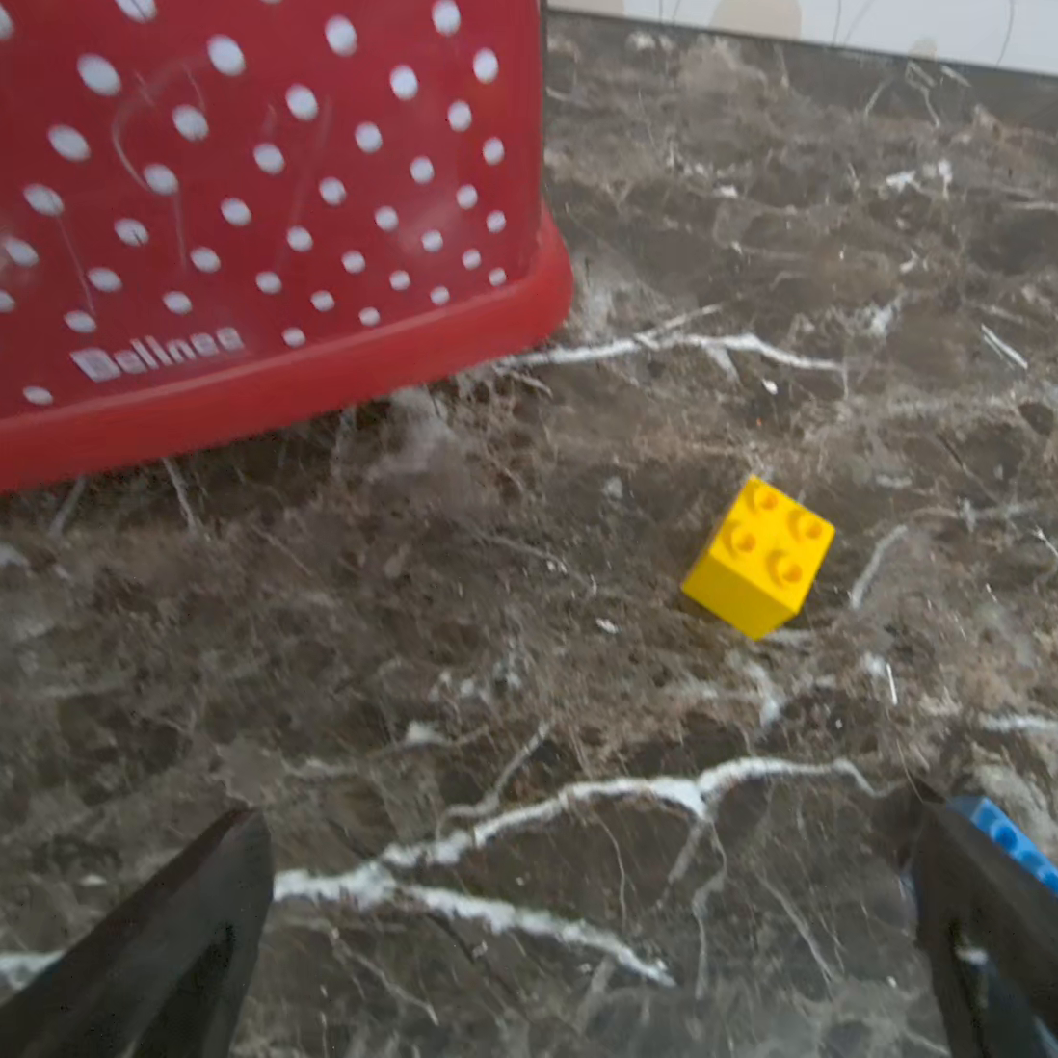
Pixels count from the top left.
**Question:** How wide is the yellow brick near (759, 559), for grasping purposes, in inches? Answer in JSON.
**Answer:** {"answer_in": 1.3}

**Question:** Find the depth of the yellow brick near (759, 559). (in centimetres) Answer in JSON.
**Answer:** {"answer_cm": 20.0}

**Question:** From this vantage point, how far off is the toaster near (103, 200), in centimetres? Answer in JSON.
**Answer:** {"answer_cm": 14.7}

